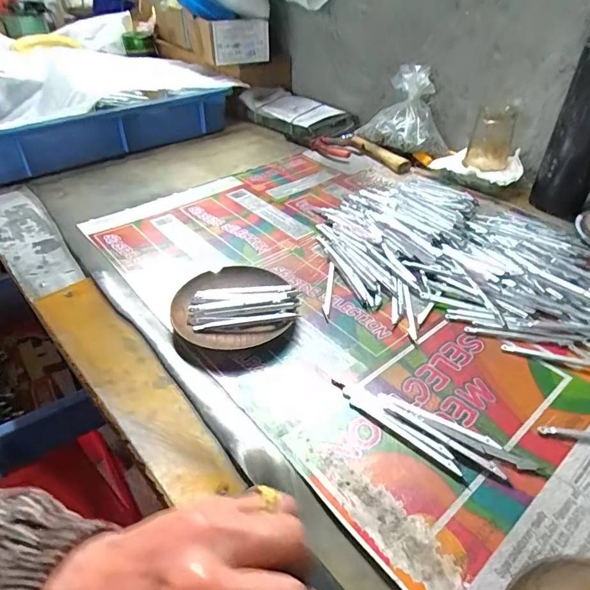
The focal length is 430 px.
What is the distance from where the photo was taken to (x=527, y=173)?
0.614 m

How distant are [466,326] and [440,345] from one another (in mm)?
37

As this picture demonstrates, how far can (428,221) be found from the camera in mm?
487

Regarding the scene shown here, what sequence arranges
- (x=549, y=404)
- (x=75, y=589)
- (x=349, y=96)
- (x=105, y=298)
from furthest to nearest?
(x=349, y=96) > (x=105, y=298) > (x=549, y=404) > (x=75, y=589)

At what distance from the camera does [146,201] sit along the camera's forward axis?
1.931 ft

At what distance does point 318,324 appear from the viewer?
1.319ft

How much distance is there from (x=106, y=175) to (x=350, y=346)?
460mm

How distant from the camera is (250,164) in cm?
67.0

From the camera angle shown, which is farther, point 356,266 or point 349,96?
point 349,96

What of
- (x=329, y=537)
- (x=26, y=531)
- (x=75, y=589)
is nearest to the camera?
(x=75, y=589)

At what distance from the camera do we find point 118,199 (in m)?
0.583

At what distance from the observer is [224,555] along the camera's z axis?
18.7 centimetres

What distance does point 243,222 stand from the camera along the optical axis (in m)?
0.536

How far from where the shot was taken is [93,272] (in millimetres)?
451

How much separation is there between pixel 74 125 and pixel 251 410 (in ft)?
1.837

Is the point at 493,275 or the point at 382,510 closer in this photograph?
the point at 382,510

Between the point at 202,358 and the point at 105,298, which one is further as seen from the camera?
the point at 105,298

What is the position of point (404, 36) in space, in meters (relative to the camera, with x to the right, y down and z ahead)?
(0.170, -0.401, 0.667)

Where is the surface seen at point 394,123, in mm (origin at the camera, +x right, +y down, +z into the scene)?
(153, -264, 664)

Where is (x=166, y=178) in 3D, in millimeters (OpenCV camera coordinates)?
(-192, -174, 642)

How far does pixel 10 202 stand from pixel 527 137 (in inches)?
27.98

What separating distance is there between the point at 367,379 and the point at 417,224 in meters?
0.216

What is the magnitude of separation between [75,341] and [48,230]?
0.223 metres
